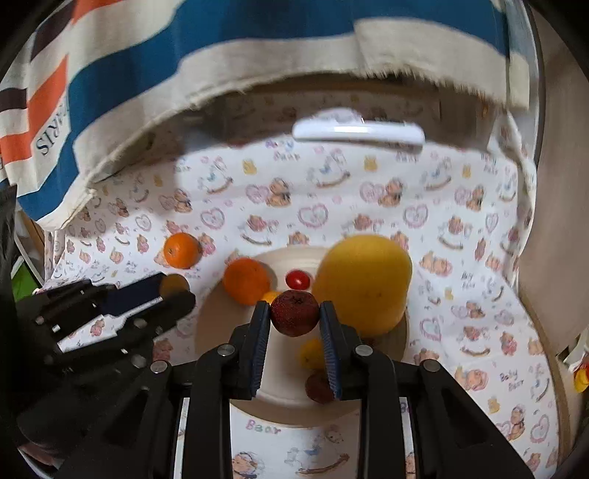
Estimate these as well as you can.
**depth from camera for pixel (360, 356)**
75 millimetres, roughly.

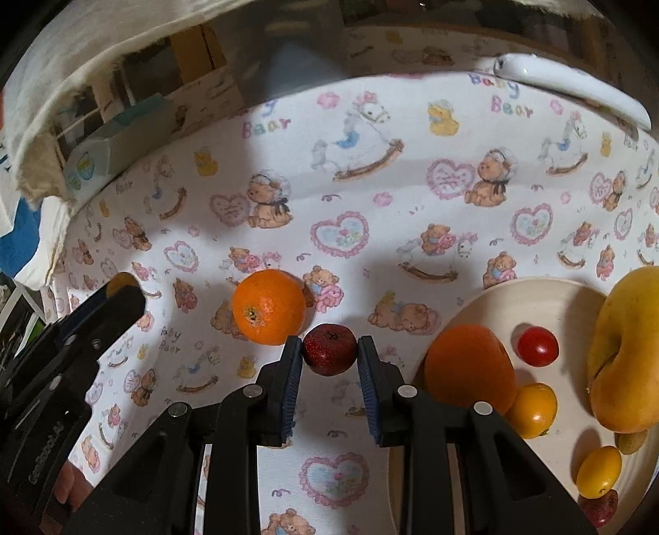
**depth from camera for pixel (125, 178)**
137 millimetres, roughly.

